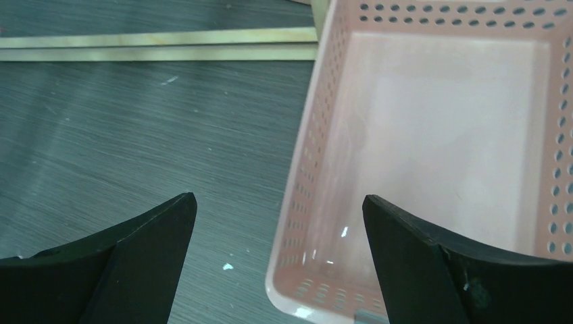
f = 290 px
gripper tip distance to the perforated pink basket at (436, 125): 212 millimetres
